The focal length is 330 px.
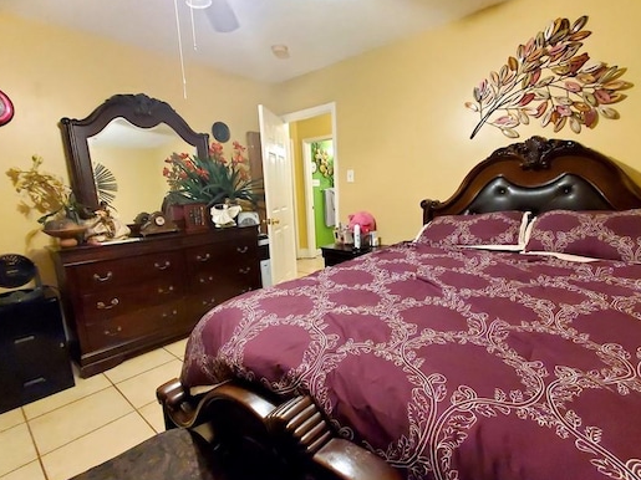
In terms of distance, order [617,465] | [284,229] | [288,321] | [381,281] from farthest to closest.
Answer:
[284,229]
[381,281]
[288,321]
[617,465]

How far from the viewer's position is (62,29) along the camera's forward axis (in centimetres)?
248

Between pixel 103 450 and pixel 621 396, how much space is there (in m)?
1.97

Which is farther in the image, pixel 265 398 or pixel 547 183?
pixel 547 183

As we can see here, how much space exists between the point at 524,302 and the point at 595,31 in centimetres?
189

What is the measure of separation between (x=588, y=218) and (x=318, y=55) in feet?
8.16

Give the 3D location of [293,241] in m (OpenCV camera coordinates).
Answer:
(-0.29, 0.02, 3.78)

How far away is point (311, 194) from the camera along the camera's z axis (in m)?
5.20

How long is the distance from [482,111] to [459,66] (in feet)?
1.29

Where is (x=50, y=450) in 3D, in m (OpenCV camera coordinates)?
(-1.25, 0.98, 1.63)

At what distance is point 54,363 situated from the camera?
80.9 inches

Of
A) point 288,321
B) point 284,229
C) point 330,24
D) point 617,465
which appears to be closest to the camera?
point 617,465

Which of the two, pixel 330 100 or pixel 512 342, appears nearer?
pixel 512 342

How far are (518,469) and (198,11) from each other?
9.14 ft

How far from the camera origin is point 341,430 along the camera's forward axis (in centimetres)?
76

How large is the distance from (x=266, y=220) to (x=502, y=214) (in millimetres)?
1992

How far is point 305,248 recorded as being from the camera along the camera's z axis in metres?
5.34

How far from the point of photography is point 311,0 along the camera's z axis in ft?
7.07

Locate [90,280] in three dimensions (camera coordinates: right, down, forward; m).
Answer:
(-1.46, 0.26, 2.24)

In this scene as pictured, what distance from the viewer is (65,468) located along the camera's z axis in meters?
1.51

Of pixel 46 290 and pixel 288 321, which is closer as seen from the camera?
pixel 288 321

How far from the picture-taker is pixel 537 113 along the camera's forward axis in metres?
2.13

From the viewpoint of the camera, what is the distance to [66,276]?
2.19 m
